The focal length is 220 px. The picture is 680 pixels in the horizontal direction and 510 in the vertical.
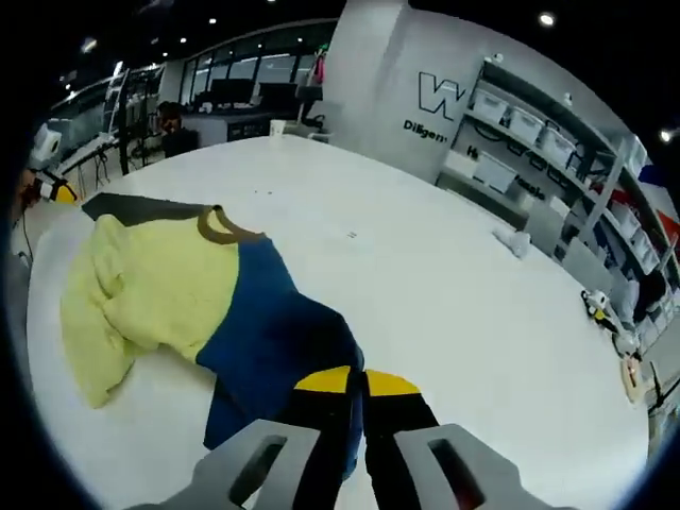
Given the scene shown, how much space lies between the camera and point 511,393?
20.2 cm

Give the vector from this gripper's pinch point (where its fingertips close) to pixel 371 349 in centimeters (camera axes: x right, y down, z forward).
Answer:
(0.8, 3.1, 9.5)

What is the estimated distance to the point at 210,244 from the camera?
26.2 centimetres

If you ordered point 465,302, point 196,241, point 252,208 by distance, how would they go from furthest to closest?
1. point 252,208
2. point 465,302
3. point 196,241

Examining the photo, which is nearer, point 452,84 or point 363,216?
point 363,216

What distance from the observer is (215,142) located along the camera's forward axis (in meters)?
1.714

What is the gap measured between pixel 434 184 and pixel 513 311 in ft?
7.463

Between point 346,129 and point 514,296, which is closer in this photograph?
point 514,296

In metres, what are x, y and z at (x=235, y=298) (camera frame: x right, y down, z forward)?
(-0.124, 0.034, 0.214)

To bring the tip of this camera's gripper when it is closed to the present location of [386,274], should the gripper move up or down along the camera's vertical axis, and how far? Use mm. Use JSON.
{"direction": "up", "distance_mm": 43}

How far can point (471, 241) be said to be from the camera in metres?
0.495

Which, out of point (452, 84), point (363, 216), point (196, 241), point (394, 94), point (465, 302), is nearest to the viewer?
point (196, 241)

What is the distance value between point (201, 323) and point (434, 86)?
2684 millimetres

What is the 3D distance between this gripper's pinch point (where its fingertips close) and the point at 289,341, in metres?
0.093

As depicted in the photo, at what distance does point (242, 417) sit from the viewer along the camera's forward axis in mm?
132

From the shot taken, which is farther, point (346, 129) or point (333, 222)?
point (346, 129)

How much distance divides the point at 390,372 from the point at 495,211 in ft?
8.033

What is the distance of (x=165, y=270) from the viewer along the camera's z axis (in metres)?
0.207

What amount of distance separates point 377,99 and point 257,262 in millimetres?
2563

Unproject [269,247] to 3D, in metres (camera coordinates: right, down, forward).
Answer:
(-0.111, -0.026, 0.284)

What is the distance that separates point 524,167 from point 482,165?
2.149ft

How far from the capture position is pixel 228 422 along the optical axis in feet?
0.412

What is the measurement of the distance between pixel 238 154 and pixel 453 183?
2151 millimetres

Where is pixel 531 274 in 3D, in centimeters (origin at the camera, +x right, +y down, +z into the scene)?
(49.6, 2.3, 47.8)

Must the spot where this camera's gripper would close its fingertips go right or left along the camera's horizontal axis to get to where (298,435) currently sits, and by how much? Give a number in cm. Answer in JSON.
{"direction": "left", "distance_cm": 2.8}

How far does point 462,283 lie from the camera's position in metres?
0.352

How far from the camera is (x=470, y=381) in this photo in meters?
0.211
